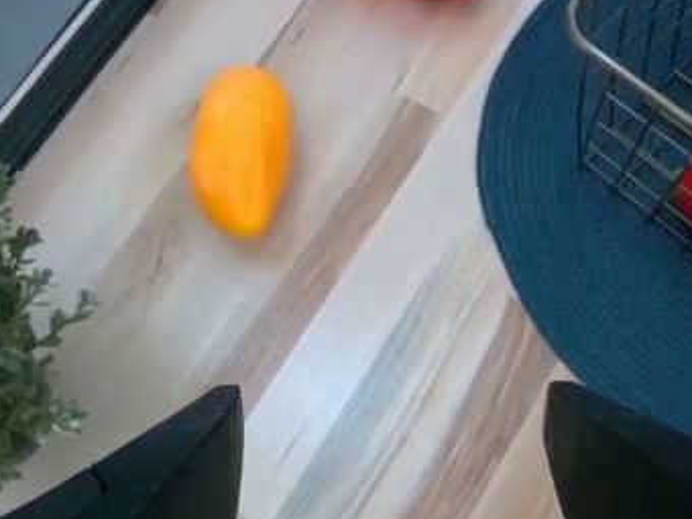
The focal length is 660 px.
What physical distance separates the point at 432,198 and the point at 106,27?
26.0 centimetres

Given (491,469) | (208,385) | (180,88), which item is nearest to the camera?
(491,469)

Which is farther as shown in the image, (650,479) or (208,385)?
(208,385)

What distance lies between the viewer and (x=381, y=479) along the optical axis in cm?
35.6

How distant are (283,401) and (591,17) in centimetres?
31.4

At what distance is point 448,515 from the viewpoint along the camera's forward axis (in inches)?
13.63

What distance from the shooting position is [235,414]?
0.314 feet

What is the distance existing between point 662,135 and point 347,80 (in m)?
0.200

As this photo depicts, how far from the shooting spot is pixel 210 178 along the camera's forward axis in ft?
1.238

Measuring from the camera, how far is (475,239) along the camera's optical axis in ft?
1.309

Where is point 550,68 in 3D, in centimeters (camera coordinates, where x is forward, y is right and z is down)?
(43.4, 13.1, -12.2)

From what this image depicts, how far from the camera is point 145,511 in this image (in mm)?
64

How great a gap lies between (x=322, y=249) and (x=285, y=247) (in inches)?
0.90

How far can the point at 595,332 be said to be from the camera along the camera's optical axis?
0.372 meters

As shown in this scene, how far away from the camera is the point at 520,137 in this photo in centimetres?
41.8

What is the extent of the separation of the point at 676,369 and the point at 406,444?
154 mm

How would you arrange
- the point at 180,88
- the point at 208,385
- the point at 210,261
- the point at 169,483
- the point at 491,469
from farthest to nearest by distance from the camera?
the point at 180,88
the point at 210,261
the point at 208,385
the point at 491,469
the point at 169,483

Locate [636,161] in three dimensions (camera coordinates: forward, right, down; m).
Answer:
(0.405, 0.175, -0.058)

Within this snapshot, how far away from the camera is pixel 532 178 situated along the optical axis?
1.339 feet

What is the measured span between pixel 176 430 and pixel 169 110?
1.302 feet

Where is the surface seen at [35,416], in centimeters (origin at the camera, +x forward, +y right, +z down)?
(26.3, -12.8, 6.4)

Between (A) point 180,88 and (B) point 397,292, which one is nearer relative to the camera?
(B) point 397,292

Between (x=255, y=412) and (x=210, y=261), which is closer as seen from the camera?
(x=255, y=412)
